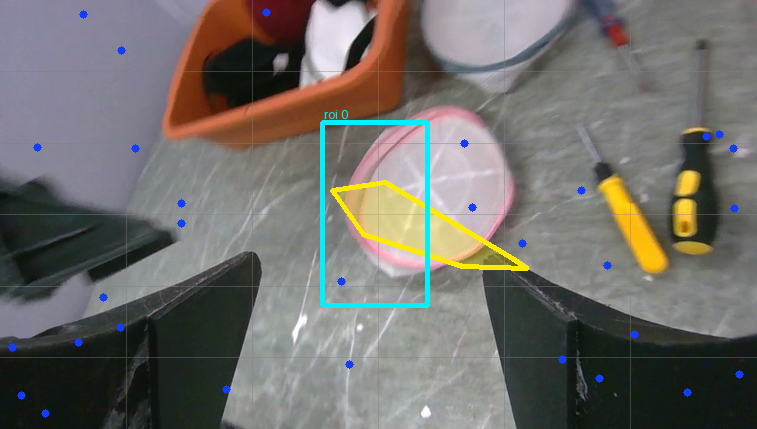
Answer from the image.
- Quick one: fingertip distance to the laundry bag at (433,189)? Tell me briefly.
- Around 227 millimeters, I'd say.
